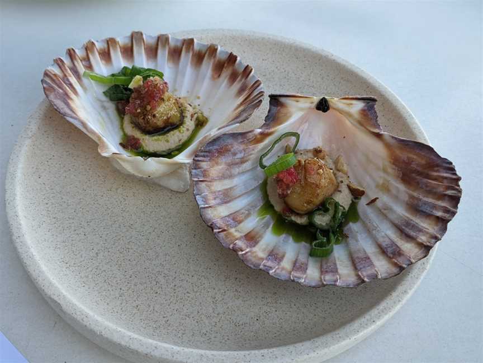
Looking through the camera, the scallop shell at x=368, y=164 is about 354 mm away.
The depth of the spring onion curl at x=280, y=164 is 341 mm.
